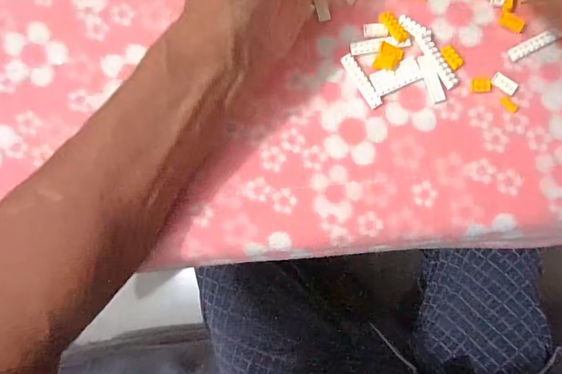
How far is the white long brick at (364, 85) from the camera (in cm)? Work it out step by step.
Edge pixels: (344, 55), (378, 107)
Physical span: about 4.1 cm
Apparent span = sqrt((378 - 344)^2 + (107 - 55)^2) = 62 px
Focal length: about 410 px
Depth = focal length * physical span / apparent span = 410 * 4.1 / 62 = 27.1 cm
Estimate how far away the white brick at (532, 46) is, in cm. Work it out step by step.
Edge pixels: (507, 58), (557, 33)
Physical span: about 3.6 cm
Apparent span = sqrt((557 - 507)^2 + (58 - 33)^2) = 56 px
Depth = focal length * physical span / apparent span = 410 * 3.6 / 56 = 26.4 cm
